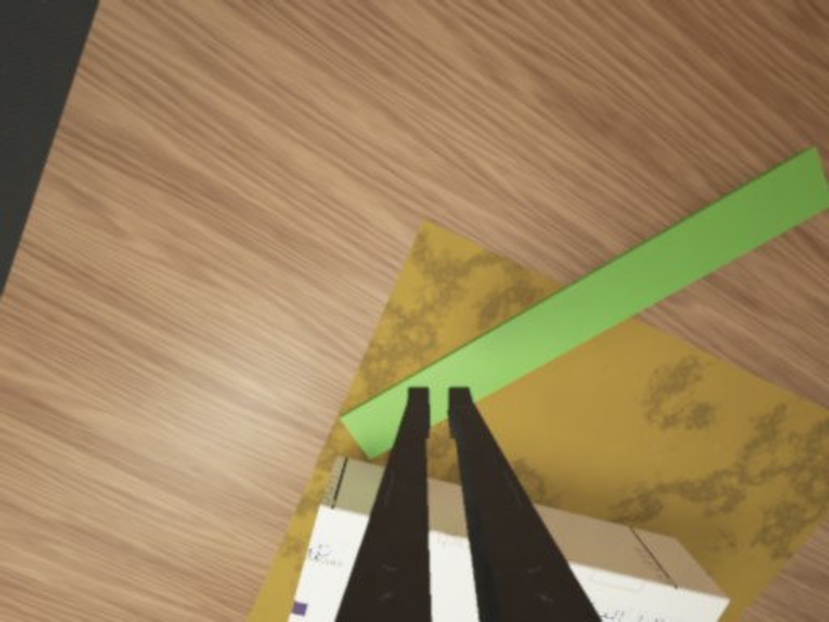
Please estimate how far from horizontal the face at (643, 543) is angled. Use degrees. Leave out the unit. 90
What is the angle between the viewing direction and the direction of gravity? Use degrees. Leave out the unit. 13
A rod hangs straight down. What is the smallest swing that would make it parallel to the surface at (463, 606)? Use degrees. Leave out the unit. 90
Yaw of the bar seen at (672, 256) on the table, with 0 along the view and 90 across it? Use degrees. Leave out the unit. 62
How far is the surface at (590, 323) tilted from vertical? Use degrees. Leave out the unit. 90
